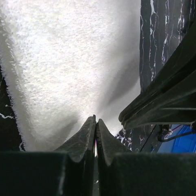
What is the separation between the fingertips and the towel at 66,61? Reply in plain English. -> Something like 5.5 centimeters.
